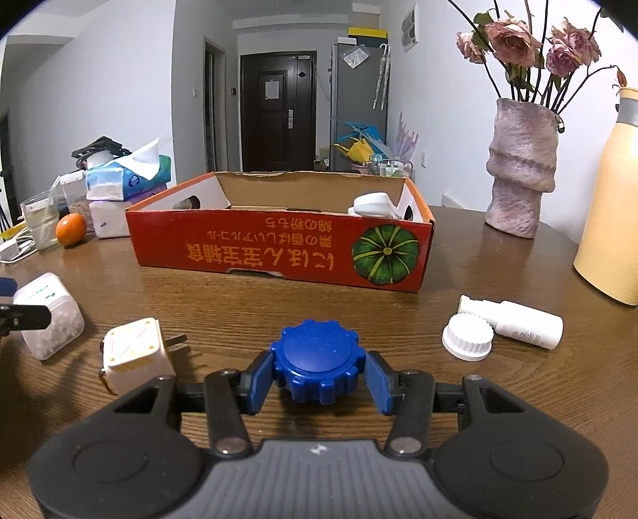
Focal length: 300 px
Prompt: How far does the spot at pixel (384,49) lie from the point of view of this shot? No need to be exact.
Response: 214 cm

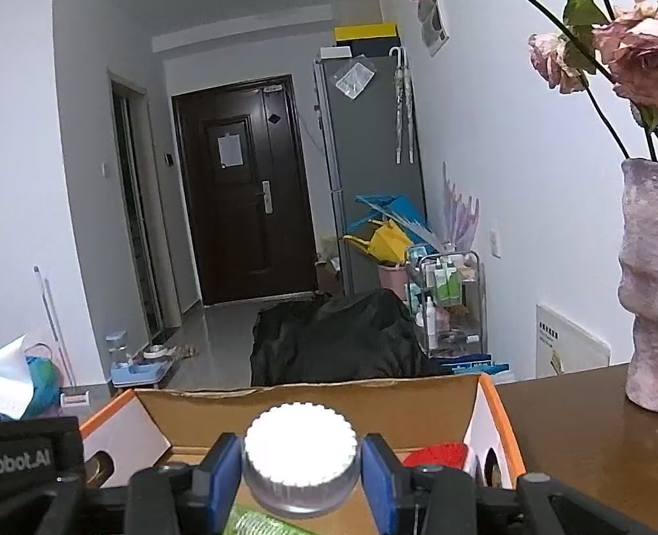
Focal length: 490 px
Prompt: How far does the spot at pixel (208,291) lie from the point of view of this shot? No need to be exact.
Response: 472 cm

